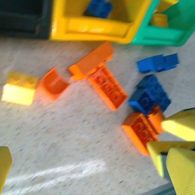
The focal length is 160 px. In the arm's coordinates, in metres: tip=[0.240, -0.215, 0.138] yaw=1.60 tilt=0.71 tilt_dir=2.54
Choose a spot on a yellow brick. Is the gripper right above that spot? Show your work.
Yellow brick: at (19, 89)
Spot straight below the gripper: (45, 130)
Offset right in the image ≈ -0.035 m
Offset up in the image ≈ 0.050 m
Image right, in the arm's axes = (cos(yaw), sin(yaw)) = (cos(1.60), sin(1.60)) = (-0.029, 1.000)
Image up, in the arm's axes = (-sin(yaw), cos(yaw)) = (-1.000, -0.029)
Move = offset right · image right + offset up · image up = -0.035 · (-0.029, 1.000) + 0.050 · (-1.000, -0.029) = (-0.049, -0.036) m
Target = tip + move = (0.240, -0.215) + (-0.049, -0.036) = (0.191, -0.251) m
Distance to move = √((-0.049)² + (-0.036)²) = 0.061 m
Lined up (within 0.02 m)? 0.061 ≥ 0.02, so no
